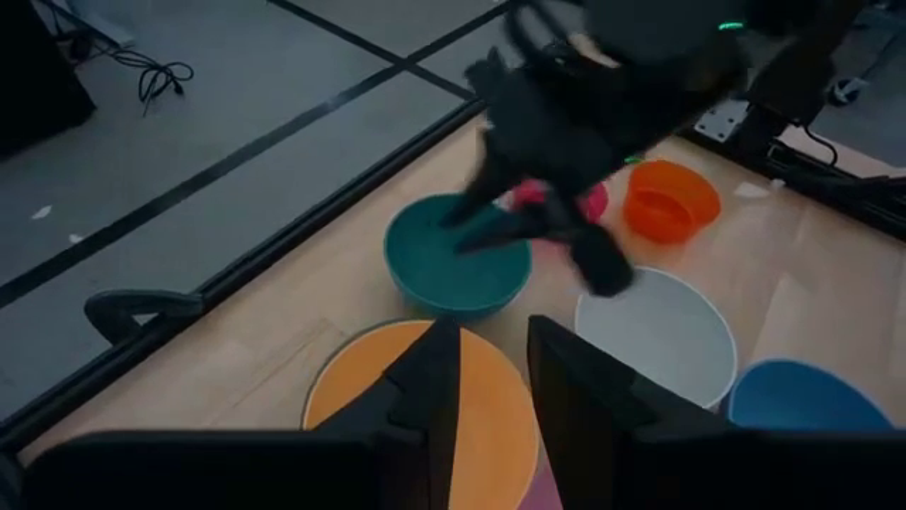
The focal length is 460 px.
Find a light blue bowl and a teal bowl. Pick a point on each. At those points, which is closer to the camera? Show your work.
Light blue bowl: pixel (787, 395), depth ≈ 42.7 cm
Teal bowl: pixel (460, 285), depth ≈ 50.4 cm
Comparison: 42.7 < 50.4
Answer: light blue bowl
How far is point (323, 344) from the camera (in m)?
0.461
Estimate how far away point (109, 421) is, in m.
0.398
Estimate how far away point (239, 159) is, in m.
1.655
